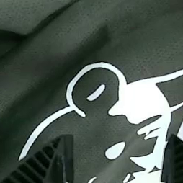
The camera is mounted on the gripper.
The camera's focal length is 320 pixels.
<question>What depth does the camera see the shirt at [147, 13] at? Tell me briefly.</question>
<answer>148 mm.</answer>
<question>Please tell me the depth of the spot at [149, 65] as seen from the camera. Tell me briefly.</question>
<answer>Maybe 150 mm.</answer>
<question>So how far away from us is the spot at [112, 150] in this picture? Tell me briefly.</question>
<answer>Roughly 162 mm.</answer>
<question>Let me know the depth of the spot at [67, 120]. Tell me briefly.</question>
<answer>Depth: 159 mm.</answer>
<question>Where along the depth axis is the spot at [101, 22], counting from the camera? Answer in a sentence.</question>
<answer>That's 147 mm.</answer>
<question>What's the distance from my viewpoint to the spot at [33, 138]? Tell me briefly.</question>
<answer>About 164 mm from the camera.</answer>
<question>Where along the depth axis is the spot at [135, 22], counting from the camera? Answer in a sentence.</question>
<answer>The spot at [135, 22] sits about 149 mm away.</answer>
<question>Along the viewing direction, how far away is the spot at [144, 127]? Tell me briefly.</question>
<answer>About 162 mm.</answer>
